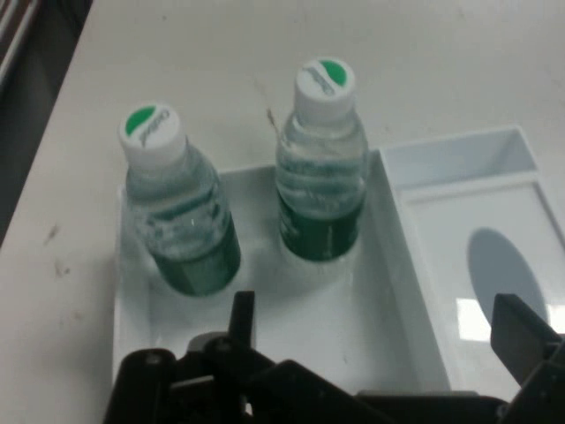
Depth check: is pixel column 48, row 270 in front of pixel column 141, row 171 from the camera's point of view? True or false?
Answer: false
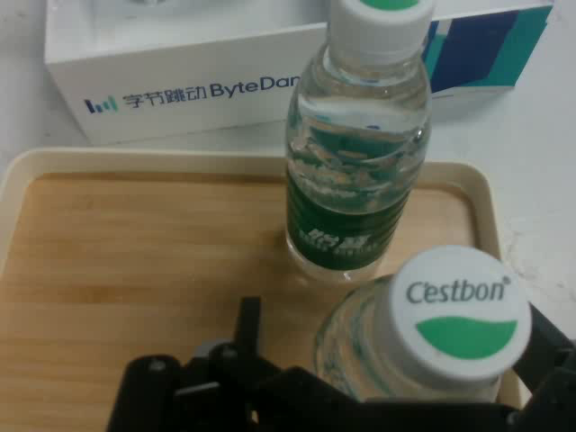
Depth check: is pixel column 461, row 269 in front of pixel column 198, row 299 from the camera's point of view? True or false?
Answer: true
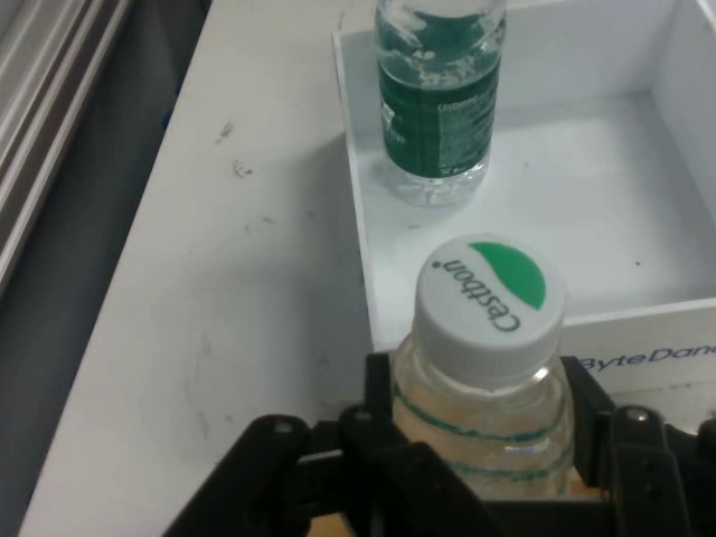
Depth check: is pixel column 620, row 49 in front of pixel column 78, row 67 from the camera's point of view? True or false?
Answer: true
